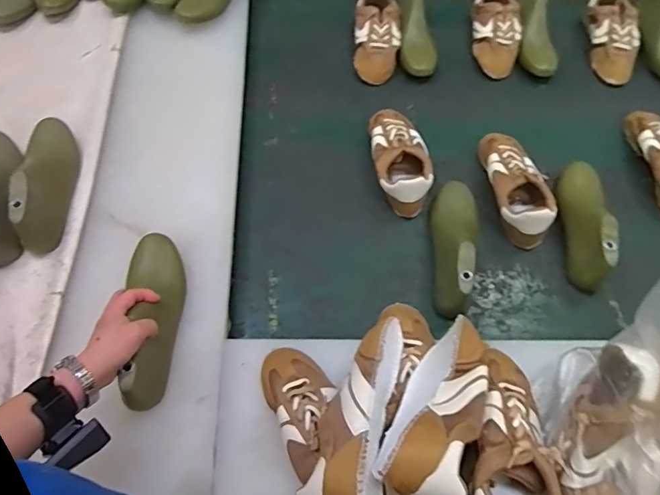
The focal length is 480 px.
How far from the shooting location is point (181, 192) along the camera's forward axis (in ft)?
2.425

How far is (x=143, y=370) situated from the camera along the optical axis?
53.5cm

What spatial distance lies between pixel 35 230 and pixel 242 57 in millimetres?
517

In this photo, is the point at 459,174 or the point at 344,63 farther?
the point at 344,63

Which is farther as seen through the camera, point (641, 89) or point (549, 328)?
point (641, 89)

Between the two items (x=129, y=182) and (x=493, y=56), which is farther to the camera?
(x=493, y=56)

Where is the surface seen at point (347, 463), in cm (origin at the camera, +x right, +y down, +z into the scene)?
(1.6, 20.4, 45.0)

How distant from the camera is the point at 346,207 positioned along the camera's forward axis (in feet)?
2.666

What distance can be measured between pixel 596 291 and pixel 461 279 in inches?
9.65

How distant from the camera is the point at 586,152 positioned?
92.4 centimetres

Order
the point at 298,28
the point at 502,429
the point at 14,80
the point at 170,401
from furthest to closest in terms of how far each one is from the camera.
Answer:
the point at 298,28 → the point at 14,80 → the point at 170,401 → the point at 502,429

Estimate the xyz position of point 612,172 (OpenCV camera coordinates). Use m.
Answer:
(0.518, -0.138, 0.907)

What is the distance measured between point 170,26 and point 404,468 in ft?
2.875

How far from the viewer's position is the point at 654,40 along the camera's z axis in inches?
40.22

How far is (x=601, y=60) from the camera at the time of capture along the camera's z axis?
1.013 m

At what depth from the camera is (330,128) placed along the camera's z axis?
0.892 metres

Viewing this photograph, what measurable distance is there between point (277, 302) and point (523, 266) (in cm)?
40.4

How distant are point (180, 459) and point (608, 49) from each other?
3.569 ft

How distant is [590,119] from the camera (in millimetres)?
968

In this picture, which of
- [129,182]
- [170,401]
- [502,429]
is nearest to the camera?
[502,429]

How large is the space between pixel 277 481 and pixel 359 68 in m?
0.763

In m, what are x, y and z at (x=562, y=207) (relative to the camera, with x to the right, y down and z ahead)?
(0.385, -0.066, 0.817)

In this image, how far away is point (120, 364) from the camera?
51.3 centimetres
